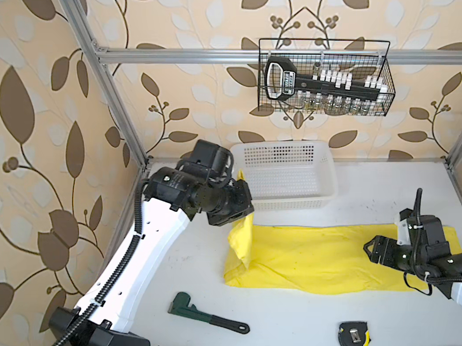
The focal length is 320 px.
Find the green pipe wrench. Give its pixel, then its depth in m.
(182, 305), 0.867 m
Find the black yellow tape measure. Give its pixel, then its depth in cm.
(354, 337), 80.4 cm
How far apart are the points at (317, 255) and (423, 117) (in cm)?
61.0
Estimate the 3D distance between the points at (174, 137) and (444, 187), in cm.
98.9
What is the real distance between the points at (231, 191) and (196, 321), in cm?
41.8
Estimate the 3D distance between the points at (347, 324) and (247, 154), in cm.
63.9
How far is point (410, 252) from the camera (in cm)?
71.9
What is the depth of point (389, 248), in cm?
75.5
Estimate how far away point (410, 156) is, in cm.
125.9
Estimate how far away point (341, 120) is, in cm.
113.3
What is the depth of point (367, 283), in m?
0.886
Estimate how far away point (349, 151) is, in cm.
123.2
